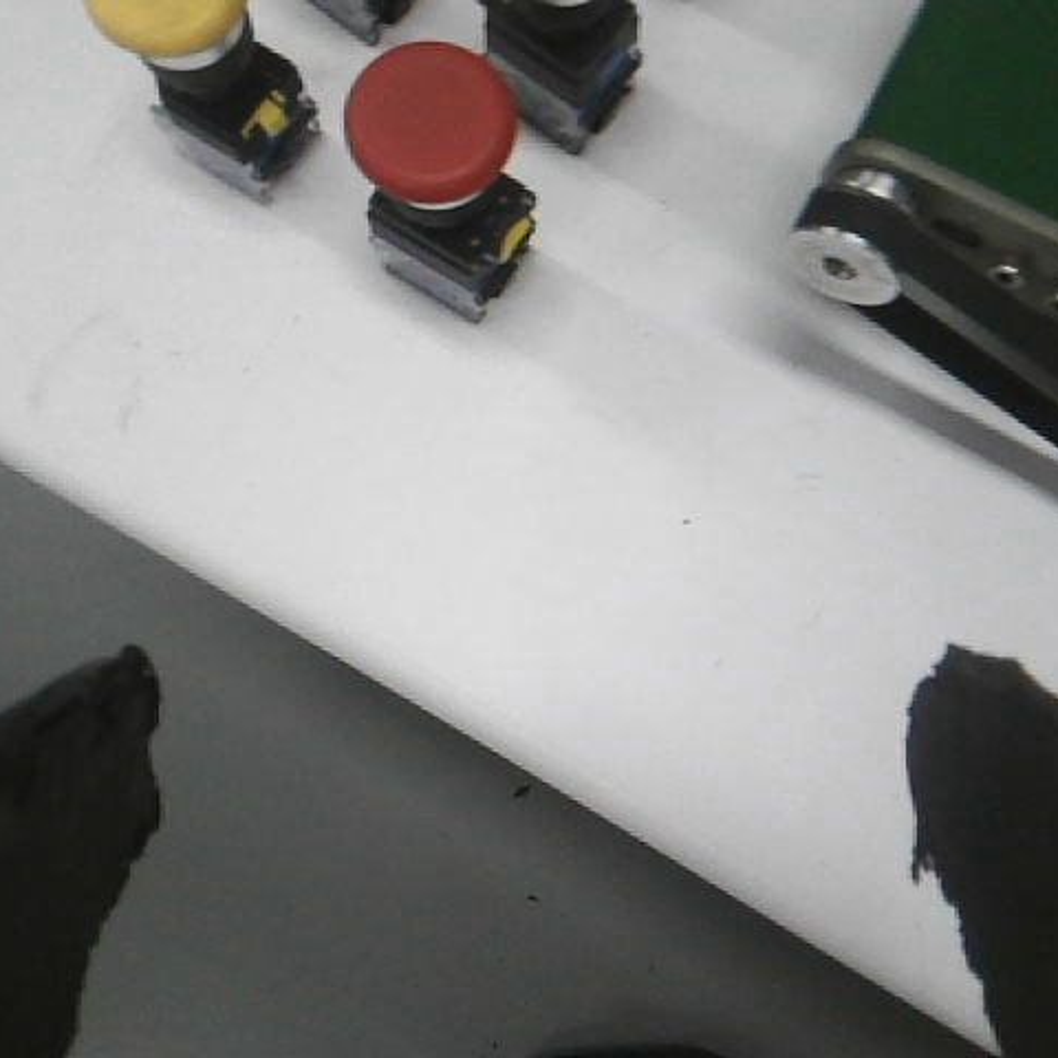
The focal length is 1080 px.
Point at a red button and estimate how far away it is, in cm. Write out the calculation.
Location: (433, 111)
Edge pixels: (347, 123), (516, 123)
Apparent size = 516 − 347 = 169 px
Actual size ≈ 3.7 cm
Depth = focal length × actual size ÷ apparent size = 1080 × 3.7 ÷ 169 = 23.6 cm
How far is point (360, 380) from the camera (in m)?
0.303
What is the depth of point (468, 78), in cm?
24.1
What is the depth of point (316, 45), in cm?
32.7
